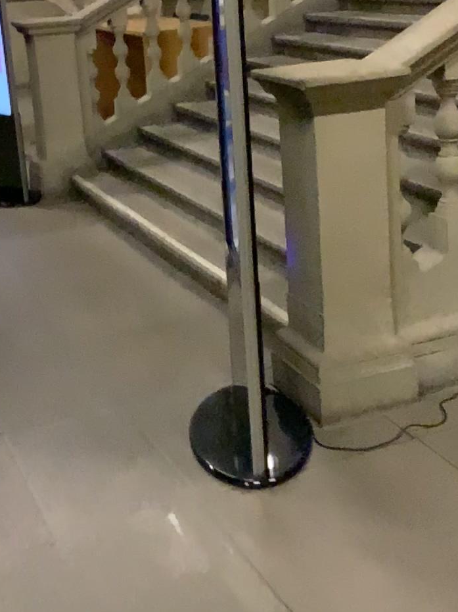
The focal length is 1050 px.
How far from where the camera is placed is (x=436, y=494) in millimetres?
3435

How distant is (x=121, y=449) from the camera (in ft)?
12.6

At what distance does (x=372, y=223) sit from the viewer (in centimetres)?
385

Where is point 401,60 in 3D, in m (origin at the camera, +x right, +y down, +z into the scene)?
(0.63, -0.89, 3.74)

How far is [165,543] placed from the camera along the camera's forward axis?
10.7 feet

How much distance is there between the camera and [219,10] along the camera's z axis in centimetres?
376

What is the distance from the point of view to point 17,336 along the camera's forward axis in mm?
4958

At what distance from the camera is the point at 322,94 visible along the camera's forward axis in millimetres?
3718

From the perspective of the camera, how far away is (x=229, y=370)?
4377 millimetres

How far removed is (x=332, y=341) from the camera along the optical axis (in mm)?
3940

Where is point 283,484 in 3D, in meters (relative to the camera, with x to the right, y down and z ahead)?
(0.18, 0.58, 3.56)
